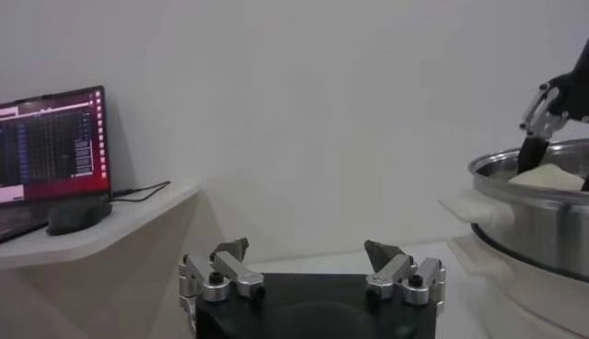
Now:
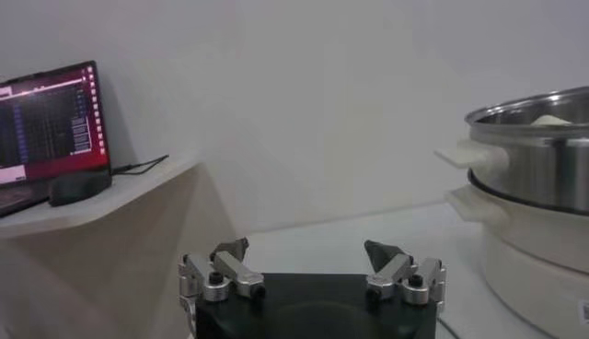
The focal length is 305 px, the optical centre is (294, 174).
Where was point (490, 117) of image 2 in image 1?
[494, 164]
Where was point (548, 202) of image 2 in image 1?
[553, 263]
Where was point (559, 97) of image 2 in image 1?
[560, 147]
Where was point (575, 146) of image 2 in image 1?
[580, 213]
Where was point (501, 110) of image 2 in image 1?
[504, 157]
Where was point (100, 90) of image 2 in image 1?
[106, 114]
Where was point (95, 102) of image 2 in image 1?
[100, 126]
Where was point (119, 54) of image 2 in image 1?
[126, 80]
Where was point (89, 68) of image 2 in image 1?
[97, 93]
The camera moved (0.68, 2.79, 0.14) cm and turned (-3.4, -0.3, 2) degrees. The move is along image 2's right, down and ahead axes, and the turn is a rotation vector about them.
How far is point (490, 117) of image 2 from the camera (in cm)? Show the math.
Same point in image 1: (494, 164)
Lens distortion: small
With the camera's turn undone = (494, 164) rotated by (3.4, 0.3, -2) degrees = (496, 139)
Disparity in y = 139 - 117 = 22 px
Pixels from centre = 139 - 174 = -35 px
Depth = (focal length · move down - pixels from centre · move ahead) / disparity = (305 · 2.79 - (-35) · 0.14) / 22 = (850.95 - (-4.9)) / 22 = 855.85 / 22 = 38.9 cm
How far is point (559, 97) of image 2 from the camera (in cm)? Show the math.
Same point in image 1: (560, 147)
Lens distortion: small
With the camera's turn undone = (560, 147) rotated by (3.4, 0.3, -2) degrees = (564, 119)
Disparity in y = 119 - 97 = 22 px
Pixels from centre = 119 - 174 = -55 px
Depth = (focal length · move down - pixels from centre · move ahead) / disparity = (305 · 2.79 - (-55) · 0.14) / 22 = (850.95 - (-7.7)) / 22 = 858.65 / 22 = 39.0 cm
